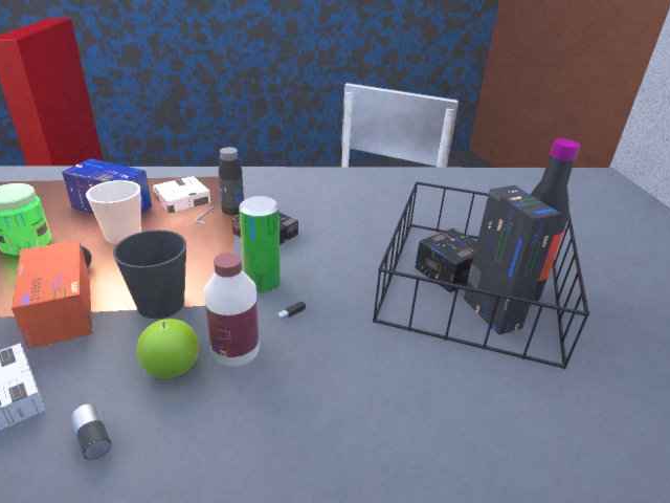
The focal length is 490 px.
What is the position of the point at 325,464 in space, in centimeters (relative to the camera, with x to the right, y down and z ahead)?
(-1.0, 21.0, 47.9)

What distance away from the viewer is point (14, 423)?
497 millimetres

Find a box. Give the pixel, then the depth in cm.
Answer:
(181,194), 89.6 cm

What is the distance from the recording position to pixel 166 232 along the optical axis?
656 mm

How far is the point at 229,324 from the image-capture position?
545mm

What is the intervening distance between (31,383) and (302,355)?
29.6 centimetres

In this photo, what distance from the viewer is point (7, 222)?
0.71 metres

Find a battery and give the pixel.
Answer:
(90, 432)

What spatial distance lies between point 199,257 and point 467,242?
420 millimetres

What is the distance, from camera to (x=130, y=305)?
0.67 metres

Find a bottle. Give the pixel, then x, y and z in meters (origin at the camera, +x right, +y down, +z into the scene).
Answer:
(230, 181), at (-0.184, -0.123, 0.856)

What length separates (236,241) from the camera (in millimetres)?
817

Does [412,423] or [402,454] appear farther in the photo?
[412,423]

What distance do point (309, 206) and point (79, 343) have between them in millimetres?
474

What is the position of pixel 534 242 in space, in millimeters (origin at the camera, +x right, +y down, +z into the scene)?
(234, -11, 577)

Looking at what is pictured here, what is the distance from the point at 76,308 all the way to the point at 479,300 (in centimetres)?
52.4

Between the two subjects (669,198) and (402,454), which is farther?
(669,198)

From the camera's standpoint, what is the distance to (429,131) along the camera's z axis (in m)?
1.75

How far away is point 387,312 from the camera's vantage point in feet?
2.23
